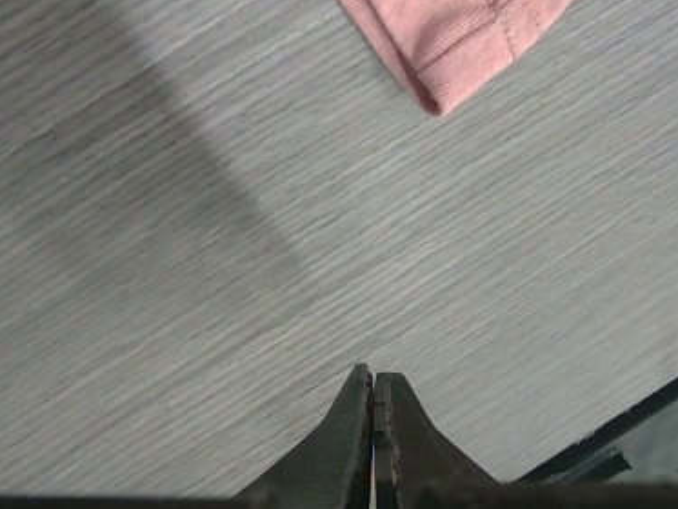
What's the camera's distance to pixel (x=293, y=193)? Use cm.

15 cm

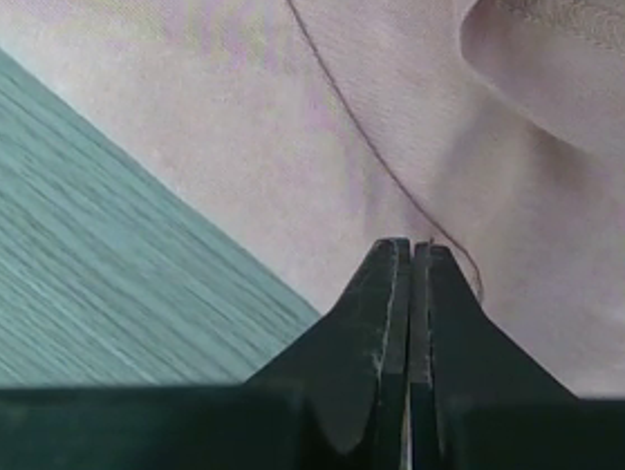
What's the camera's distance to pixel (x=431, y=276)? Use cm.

12 cm

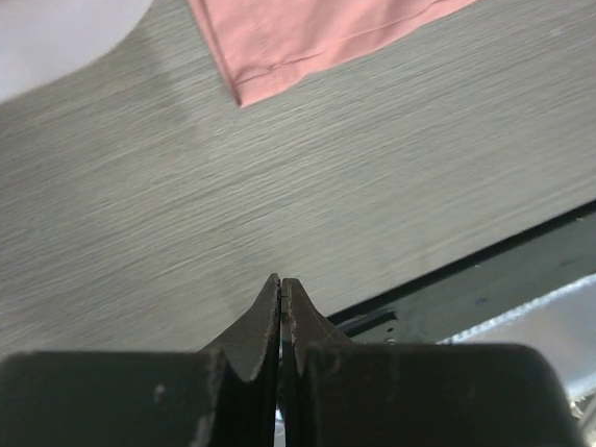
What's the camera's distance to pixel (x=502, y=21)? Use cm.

23 cm

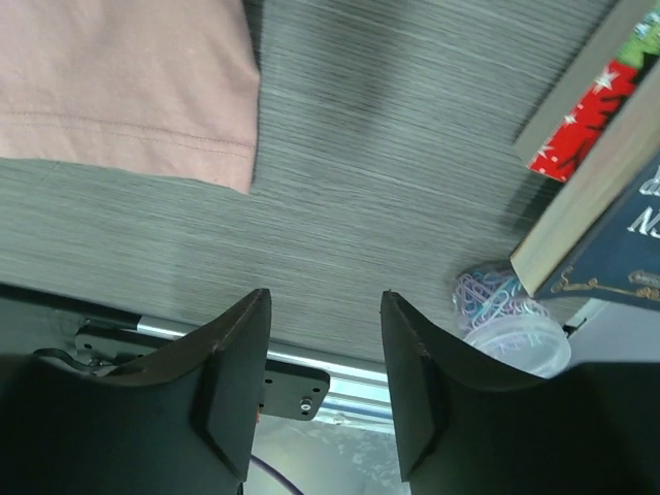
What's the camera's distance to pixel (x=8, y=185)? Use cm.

23 cm

